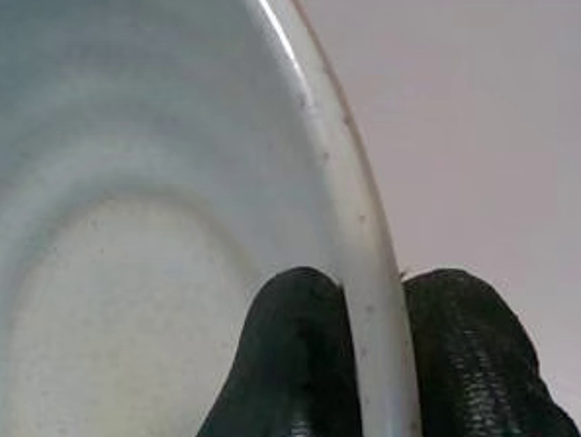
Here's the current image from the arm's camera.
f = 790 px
distance the bowl at 14,287 to the surface at 139,328: 3 centimetres.
camera depth of the bowl at 14,287: 14 centimetres.
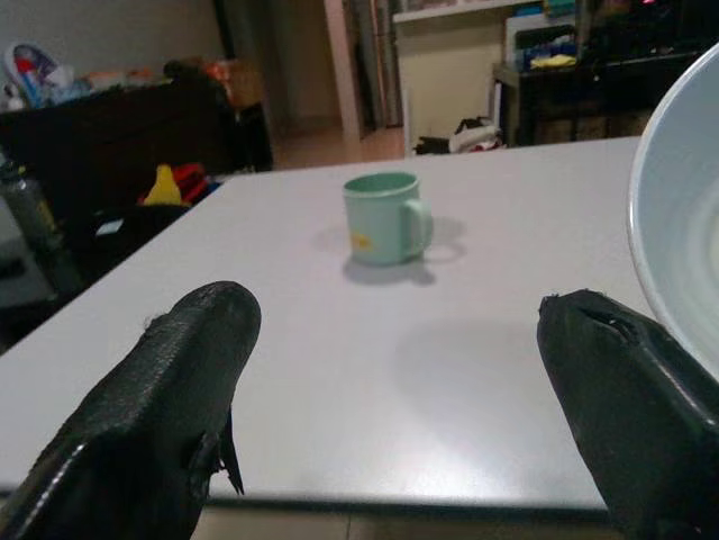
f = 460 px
distance the mug at 384,217 to the surface at 453,332: 13 centimetres.
camera depth of the mug at 384,217: 42 centimetres.
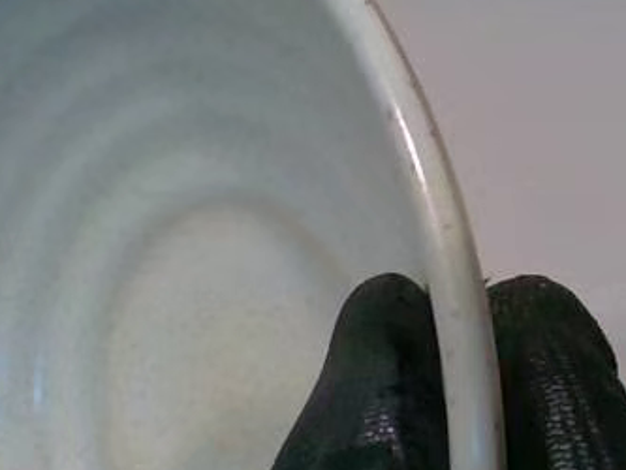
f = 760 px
distance the surface at 448,226 to the bowl at 94,290: 10 centimetres.
camera depth of the surface at 448,226: 7 centimetres.
